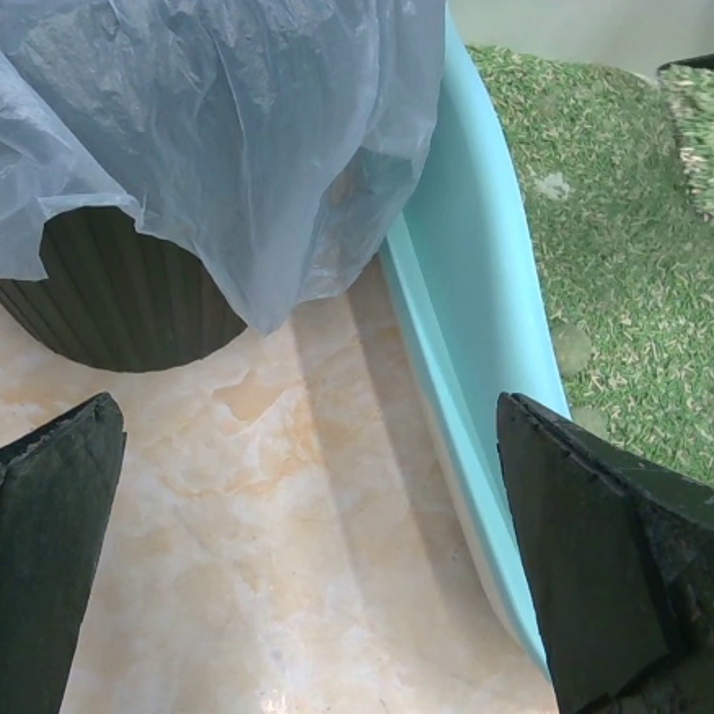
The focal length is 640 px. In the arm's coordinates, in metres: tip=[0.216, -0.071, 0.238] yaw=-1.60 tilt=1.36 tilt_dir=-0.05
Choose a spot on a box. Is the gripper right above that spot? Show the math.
Box: at (478, 312)
Going straight down, the gripper lands at: (274, 557)
Error right in the image ≈ 0.084 m
Error up in the image ≈ 0.089 m
Image right, in the arm's axes = (cos(yaw), sin(yaw)) = (cos(-1.60), sin(-1.60)) = (-0.029, -1.000)
Image up, in the arm's axes = (-sin(yaw), cos(yaw)) = (1.000, -0.029)
Move = error right × image right + error up × image up = 0.084 × (-0.029, -1.000) + 0.089 × (1.000, -0.029) = (0.087, -0.087) m
Goal = tip + move = (0.216, -0.071) + (0.087, -0.087) = (0.303, -0.158) m
Distance to move = √(0.087² + (-0.087)²) = 0.123 m
Lined up (within 0.02 m)? 0.123 ≥ 0.02, so no
